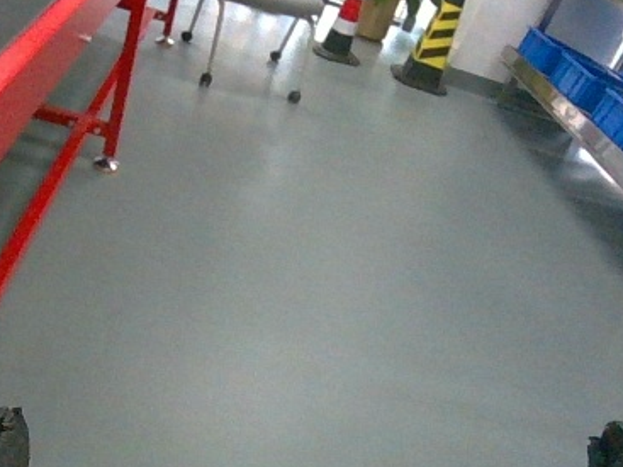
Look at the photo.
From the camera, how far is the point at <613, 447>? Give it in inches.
Approx. 3.8 in.
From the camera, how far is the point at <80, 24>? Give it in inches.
Approx. 42.2 in.
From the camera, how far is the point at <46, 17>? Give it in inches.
Approx. 37.2 in.
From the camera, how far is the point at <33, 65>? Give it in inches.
Approx. 33.2 in.
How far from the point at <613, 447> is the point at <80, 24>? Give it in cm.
Approx. 111.8 cm.
